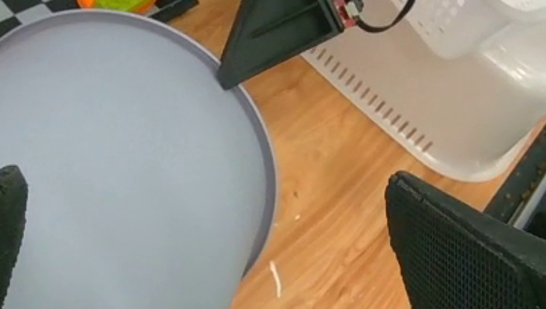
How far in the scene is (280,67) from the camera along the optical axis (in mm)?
714

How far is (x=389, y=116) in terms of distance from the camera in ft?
2.38

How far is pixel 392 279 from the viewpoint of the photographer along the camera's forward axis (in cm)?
62.1

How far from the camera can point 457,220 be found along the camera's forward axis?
0.368 feet

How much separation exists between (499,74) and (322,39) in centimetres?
31.5

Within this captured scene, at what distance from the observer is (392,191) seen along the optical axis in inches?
5.77

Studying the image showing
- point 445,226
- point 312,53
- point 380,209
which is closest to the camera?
point 445,226

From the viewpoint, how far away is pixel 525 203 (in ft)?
2.50

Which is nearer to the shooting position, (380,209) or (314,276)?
(314,276)

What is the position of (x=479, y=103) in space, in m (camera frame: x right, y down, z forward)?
(0.217, -0.055, 0.663)

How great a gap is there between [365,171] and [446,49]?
164mm

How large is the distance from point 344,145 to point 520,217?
0.737 feet

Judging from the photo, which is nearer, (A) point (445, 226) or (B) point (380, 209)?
(A) point (445, 226)

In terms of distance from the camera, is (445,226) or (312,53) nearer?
(445,226)

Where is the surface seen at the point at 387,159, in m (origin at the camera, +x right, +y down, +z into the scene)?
(0.128, 0.004, 0.705)

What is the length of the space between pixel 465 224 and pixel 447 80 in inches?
22.97

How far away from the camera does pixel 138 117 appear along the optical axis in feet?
0.96

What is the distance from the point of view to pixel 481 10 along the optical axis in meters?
0.53

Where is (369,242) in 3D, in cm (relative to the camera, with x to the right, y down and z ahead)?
(9.5, 8.8, 63.3)

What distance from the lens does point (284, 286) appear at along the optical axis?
1.869 ft

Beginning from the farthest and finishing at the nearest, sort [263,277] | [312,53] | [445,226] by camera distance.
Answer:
[312,53], [263,277], [445,226]

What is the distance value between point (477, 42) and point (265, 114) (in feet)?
0.75

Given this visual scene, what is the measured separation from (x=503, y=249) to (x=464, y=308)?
0.02m
